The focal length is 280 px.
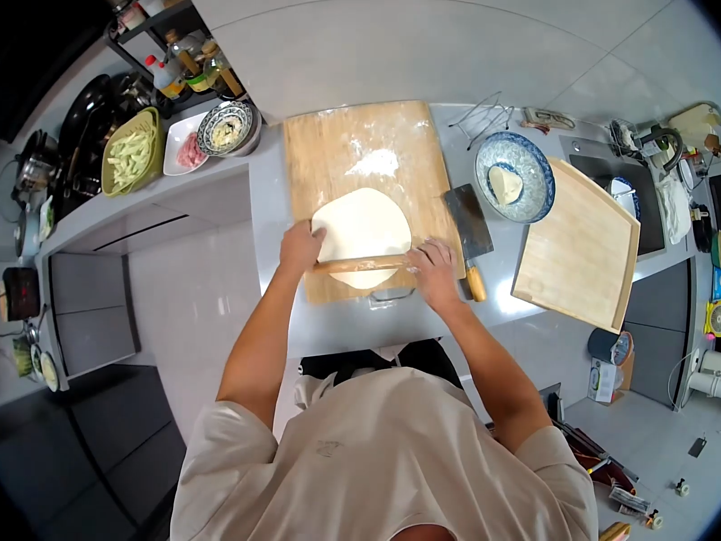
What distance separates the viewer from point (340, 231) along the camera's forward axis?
593mm

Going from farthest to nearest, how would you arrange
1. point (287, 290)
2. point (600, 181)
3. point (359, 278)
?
point (600, 181)
point (359, 278)
point (287, 290)

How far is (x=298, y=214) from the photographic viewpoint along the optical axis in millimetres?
594

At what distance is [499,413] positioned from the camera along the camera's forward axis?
0.363 metres

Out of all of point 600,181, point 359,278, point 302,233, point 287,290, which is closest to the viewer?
point 287,290

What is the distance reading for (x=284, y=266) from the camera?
18.49 inches

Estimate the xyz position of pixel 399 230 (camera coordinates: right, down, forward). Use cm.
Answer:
(8.6, -8.7, 60.2)

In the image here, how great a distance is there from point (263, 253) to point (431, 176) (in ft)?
1.389

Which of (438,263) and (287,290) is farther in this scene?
(438,263)

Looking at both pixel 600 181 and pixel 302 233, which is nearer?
pixel 302 233

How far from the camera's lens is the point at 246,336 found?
38.8 centimetres

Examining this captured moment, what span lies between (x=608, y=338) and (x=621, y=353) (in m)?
0.180

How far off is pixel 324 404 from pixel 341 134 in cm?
56.3

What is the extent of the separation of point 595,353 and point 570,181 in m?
1.518

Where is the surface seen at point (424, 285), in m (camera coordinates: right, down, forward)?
(0.126, 0.030, 0.541)

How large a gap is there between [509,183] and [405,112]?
304 mm

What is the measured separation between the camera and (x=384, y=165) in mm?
595

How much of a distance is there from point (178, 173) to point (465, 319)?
0.777 m

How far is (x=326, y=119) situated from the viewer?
23.30 inches

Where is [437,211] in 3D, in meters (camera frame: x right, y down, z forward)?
(0.172, -0.132, 0.595)

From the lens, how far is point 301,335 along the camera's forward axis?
2.006ft

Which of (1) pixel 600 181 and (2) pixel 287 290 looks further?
(1) pixel 600 181

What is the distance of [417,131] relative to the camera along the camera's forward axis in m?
0.590
